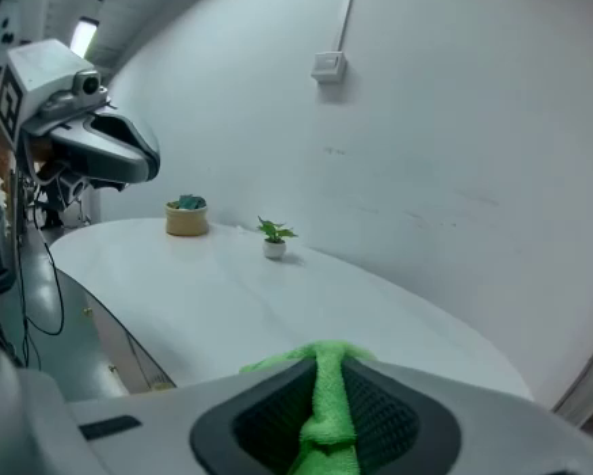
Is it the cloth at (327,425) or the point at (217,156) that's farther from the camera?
point at (217,156)

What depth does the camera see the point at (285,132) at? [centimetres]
66.9

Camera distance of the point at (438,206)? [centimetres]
45.0

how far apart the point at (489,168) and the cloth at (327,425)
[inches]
24.1

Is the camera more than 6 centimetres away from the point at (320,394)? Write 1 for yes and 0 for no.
1

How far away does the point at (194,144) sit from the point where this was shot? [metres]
0.948

